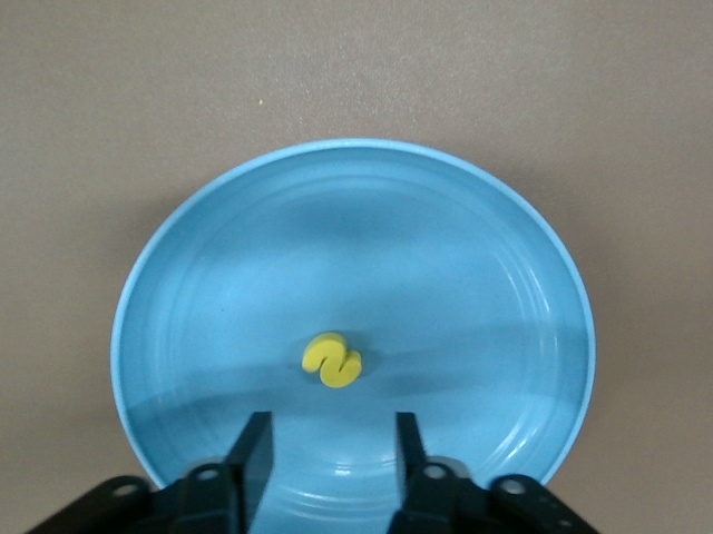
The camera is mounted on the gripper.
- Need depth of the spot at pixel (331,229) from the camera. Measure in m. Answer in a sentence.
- In this image, the depth of the spot at pixel (331,229) is roughly 0.177 m.
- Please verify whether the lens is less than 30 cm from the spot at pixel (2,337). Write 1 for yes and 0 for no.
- 1
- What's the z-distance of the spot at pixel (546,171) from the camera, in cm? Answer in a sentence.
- The estimated depth of the spot at pixel (546,171) from the camera is 18.1 cm.
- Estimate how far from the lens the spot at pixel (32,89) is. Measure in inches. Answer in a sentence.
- In camera coordinates, the spot at pixel (32,89) has a depth of 6.5 in.
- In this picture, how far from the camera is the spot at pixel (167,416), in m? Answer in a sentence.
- Seen from the camera, the spot at pixel (167,416) lies at a depth of 0.187 m.
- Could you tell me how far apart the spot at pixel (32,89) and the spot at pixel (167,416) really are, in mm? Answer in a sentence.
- The straight-line distance between the spot at pixel (32,89) and the spot at pixel (167,416) is 141 mm.
